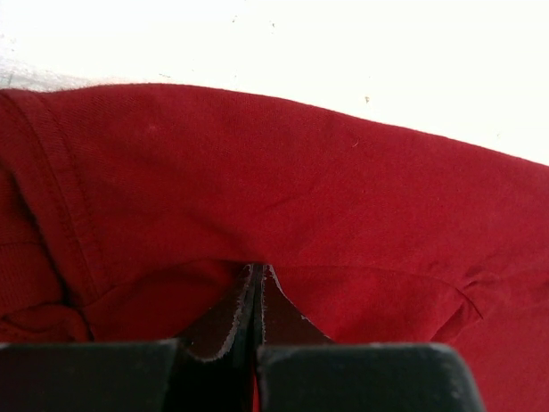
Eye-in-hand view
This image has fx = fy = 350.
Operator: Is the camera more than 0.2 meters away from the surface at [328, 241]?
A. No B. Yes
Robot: A.
